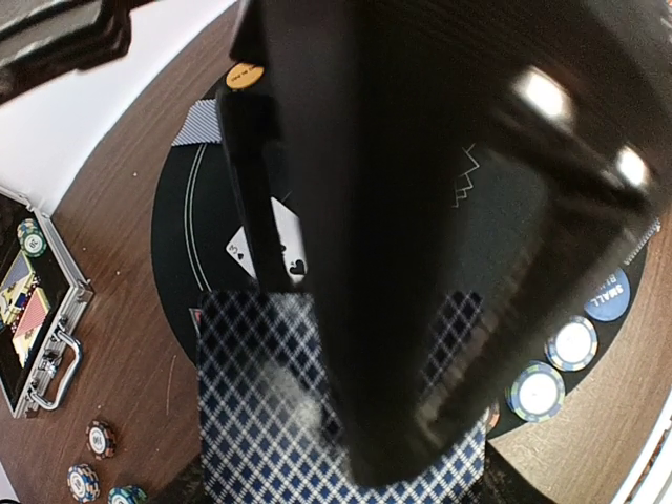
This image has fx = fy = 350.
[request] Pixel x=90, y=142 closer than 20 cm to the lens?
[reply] no
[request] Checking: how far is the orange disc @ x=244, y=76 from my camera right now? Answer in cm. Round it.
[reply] 36
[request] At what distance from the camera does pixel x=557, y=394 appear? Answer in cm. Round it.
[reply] 20
